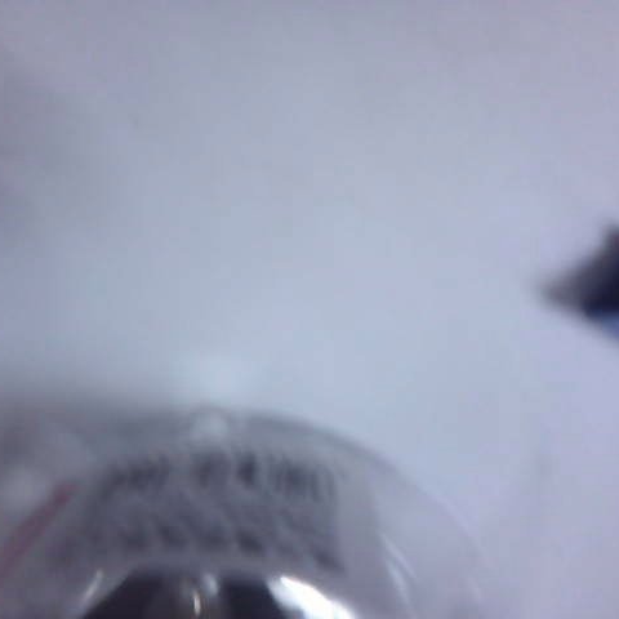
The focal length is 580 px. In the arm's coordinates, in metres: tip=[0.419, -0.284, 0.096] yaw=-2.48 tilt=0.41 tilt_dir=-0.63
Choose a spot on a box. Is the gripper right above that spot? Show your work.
Box: at (226, 515)
Going straight down, the gripper lands at: (206, 542)
Error right in the image ≈ 0.003 m
Error up in the image ≈ 0.004 m
Image right, in the arm's axes = (cos(yaw), sin(yaw)) = (cos(-2.48), sin(-2.48)) = (-0.789, -0.614)
Image up, in the arm's axes = (-sin(yaw), cos(yaw)) = (0.614, -0.789)
Move = error right × image right + error up × image up = 0.003 × (-0.789, -0.614) + 0.004 × (0.614, -0.789) = (0.000, -0.005) m
New position = tip + move = (0.419, -0.284) + (0.000, -0.005) = (0.419, -0.289) m
Distance to move = √(0.000² + (-0.005)²) = 0.005 m
Lined up (within 0.02 m)? 0.005 < 0.02, so yes
